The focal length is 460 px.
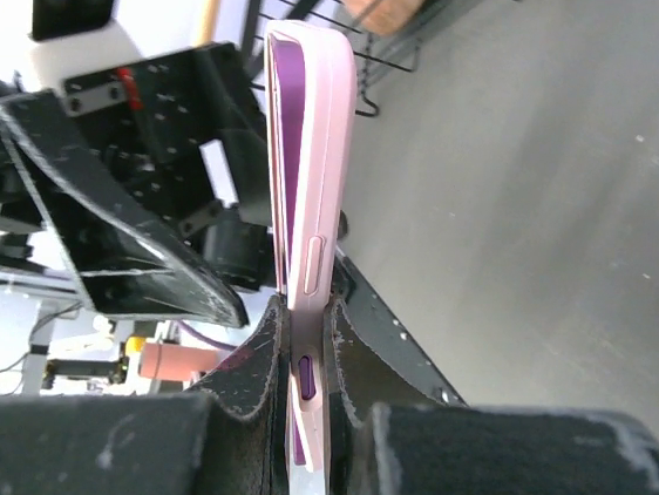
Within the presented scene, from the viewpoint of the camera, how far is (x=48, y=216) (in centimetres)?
18.4

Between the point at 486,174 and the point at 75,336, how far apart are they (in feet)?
4.236

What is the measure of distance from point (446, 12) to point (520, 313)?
0.940ft

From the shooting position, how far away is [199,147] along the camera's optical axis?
245 millimetres

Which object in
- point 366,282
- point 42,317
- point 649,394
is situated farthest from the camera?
point 42,317

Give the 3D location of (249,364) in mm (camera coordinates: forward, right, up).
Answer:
(90, -16, -23)

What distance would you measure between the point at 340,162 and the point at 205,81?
0.164 metres

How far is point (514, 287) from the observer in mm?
295

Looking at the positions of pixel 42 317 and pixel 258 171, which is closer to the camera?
pixel 258 171

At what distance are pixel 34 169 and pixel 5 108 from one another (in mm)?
25

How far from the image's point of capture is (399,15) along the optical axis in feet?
1.384

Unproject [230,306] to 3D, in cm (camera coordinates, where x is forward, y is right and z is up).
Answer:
(17.8, -3.8, -2.3)

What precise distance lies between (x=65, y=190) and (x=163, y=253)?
0.044 metres

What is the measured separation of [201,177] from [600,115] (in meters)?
0.231

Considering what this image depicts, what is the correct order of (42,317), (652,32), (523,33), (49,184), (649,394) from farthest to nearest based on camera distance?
(42,317), (523,33), (652,32), (649,394), (49,184)

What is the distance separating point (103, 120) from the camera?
0.690ft

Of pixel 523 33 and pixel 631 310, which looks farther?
pixel 523 33

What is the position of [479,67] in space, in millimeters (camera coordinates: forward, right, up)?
(363, 119, 143)

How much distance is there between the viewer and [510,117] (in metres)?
0.324

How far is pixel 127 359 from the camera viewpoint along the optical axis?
4.555 feet

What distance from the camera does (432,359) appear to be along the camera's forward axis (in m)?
0.352

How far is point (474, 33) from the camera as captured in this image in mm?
376

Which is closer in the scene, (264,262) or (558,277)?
(558,277)
